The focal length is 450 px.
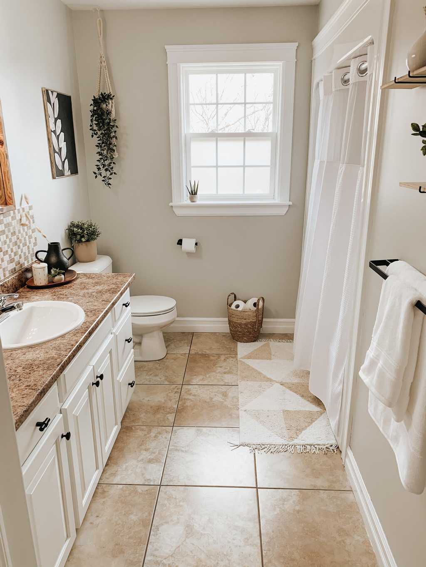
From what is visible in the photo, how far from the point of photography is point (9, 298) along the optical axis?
221cm

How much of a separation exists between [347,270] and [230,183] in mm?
1679

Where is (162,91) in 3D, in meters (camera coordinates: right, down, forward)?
(-0.39, -1.47, 3.40)

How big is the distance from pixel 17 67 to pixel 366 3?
1.82m

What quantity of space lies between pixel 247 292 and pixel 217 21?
2095 mm

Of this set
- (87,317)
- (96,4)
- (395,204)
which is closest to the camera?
(395,204)

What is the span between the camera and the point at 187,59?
3305 mm

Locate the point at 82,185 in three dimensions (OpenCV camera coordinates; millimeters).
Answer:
(-1021, -769, 3490)

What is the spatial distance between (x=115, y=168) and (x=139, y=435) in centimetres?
208

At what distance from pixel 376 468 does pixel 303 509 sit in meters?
0.41

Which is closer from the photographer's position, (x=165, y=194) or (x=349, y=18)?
(x=349, y=18)

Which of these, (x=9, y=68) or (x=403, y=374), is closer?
(x=403, y=374)

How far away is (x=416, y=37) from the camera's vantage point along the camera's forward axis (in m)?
1.47

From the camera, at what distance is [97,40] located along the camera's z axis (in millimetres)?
3293

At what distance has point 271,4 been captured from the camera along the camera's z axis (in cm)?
318

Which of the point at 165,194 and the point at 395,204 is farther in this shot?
the point at 165,194

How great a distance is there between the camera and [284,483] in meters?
2.21

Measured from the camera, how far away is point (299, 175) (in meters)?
3.52

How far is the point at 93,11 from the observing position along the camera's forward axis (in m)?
3.24

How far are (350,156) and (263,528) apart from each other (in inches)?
70.6

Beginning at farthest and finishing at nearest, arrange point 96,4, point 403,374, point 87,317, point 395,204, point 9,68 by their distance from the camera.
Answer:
point 96,4 > point 9,68 > point 87,317 > point 395,204 > point 403,374

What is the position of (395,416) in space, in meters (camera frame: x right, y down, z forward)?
(0.56, 0.41, 1.38)

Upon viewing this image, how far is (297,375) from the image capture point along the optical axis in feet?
10.5
